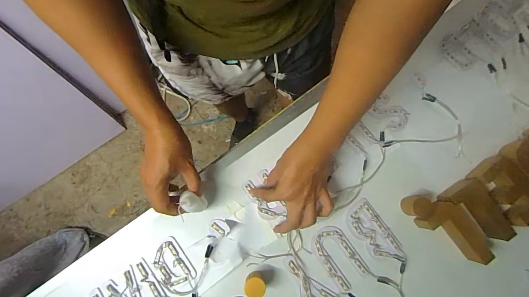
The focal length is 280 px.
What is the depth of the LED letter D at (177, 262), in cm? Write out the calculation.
Edges: (165, 239), (192, 280)
Actual size ~ 8.5 cm
Apparent size = sqrt((192 - 165)**2 + (280 - 239)**2) = 49 px
Distance from the camera = focal length * actual size / apparent size = 280 * 8.5 / 49 = 48.6 cm
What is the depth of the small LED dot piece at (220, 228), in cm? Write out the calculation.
Edges: (208, 228), (230, 228)
Actual size ~ 3.8 cm
Apparent size = 230 - 208 = 22 px
Distance from the camera = focal length * actual size / apparent size = 280 * 3.8 / 22 = 48.4 cm
